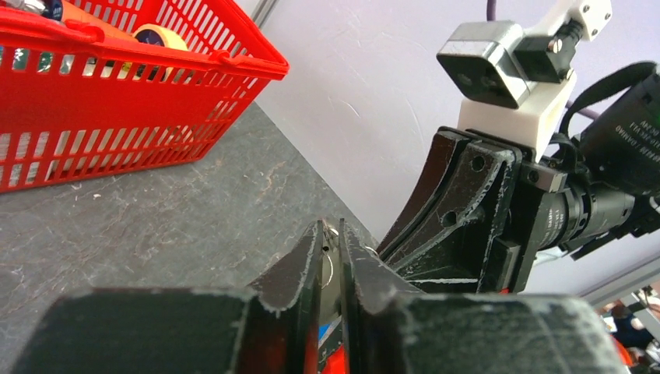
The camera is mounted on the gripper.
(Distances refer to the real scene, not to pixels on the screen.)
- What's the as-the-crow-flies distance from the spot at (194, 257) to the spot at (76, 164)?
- roughly 7.2 in
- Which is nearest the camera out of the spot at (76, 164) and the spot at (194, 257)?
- the spot at (76, 164)
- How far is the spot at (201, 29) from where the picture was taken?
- roughly 22.6 in
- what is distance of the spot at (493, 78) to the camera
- roughly 6.6 in
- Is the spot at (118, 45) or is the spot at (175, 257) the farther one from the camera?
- the spot at (175, 257)
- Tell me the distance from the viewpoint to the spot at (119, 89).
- roughly 13.5 in
